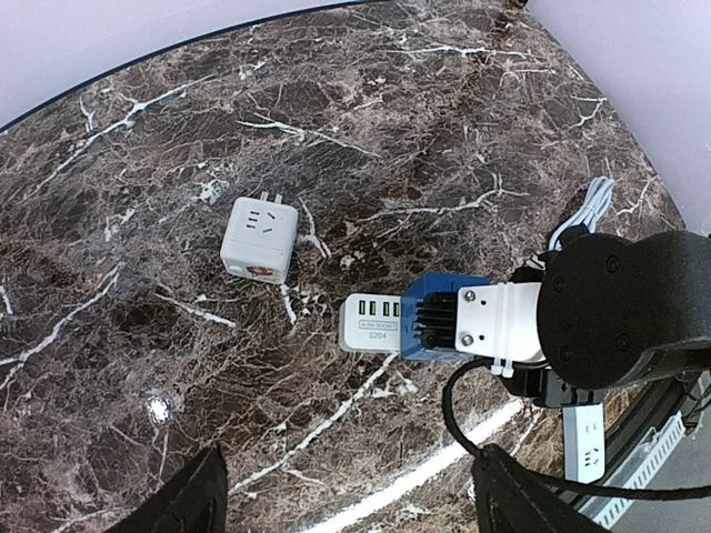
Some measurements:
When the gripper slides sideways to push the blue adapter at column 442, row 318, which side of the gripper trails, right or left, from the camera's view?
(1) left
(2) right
(1) left
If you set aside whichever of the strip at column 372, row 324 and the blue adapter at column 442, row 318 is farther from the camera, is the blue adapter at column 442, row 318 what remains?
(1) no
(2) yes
(2) yes
